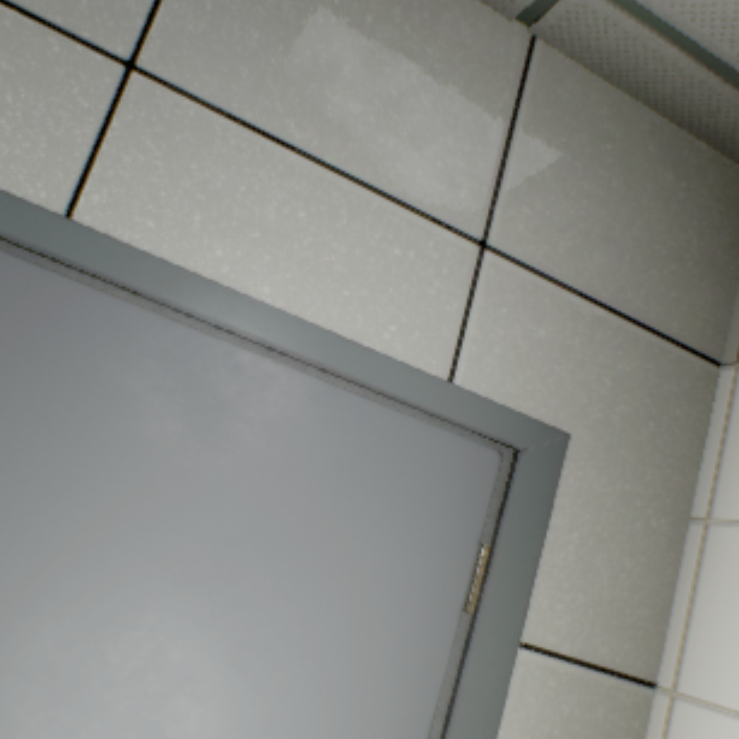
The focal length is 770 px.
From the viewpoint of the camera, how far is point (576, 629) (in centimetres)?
212

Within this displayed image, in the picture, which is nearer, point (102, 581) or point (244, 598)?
point (102, 581)

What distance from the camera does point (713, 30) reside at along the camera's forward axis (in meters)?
2.14

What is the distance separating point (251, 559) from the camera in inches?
69.4

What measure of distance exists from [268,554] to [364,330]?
612 millimetres

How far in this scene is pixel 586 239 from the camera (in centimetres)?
232

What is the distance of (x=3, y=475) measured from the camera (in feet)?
5.18

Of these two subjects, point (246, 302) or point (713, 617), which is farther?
point (713, 617)

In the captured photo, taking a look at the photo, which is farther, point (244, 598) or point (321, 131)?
point (321, 131)

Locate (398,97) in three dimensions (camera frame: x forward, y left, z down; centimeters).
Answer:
(212, -7, -73)

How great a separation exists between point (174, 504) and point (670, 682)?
1484 mm

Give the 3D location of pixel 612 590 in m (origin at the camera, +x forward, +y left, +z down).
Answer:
(2.19, -0.69, 0.63)

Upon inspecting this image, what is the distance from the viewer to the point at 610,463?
2243mm

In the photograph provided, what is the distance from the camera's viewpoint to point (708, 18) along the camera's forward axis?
6.90 ft

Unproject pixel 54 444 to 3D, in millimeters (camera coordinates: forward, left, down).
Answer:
(1627, 678, 163)

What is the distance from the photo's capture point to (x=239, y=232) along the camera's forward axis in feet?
6.18

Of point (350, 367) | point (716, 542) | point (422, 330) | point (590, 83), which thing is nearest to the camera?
point (350, 367)

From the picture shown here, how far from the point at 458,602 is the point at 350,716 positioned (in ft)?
1.28

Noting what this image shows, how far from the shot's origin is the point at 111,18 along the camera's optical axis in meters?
1.83

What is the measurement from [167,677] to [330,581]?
43 cm

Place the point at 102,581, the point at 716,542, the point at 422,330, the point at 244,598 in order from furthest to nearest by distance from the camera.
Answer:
1. the point at 716,542
2. the point at 422,330
3. the point at 244,598
4. the point at 102,581

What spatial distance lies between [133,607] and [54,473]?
34 centimetres

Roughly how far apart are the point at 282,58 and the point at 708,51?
1.19 meters
